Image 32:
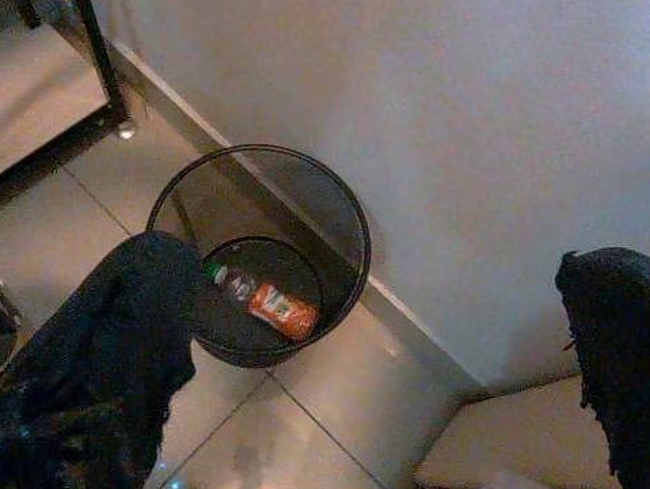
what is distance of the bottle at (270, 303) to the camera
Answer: 798 mm.
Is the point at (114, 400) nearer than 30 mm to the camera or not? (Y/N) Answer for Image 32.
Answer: N.
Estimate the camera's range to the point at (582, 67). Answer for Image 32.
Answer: 341 mm.
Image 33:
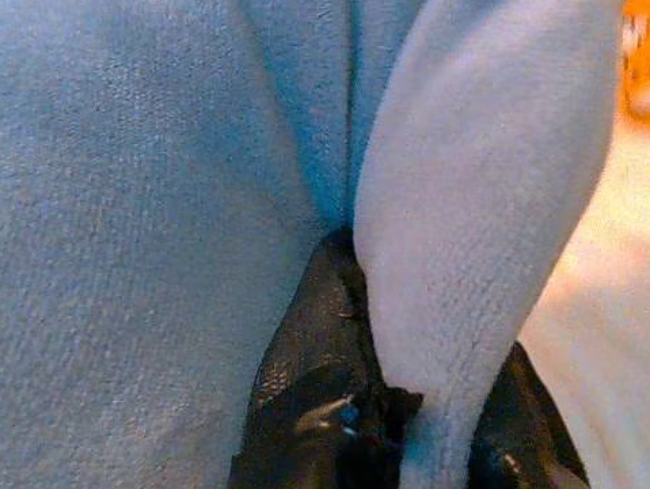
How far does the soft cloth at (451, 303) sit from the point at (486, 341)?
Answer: 6 mm.
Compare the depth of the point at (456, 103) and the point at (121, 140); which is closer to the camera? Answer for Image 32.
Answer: The point at (456, 103).
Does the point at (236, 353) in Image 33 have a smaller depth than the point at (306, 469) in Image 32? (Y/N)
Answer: Y.
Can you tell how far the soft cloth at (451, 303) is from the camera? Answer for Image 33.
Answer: 63 mm.
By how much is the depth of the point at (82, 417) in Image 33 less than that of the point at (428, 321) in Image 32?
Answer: 725 mm.
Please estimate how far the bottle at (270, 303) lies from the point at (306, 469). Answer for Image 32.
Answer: 244 mm.
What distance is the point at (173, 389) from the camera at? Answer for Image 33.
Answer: 74 mm.
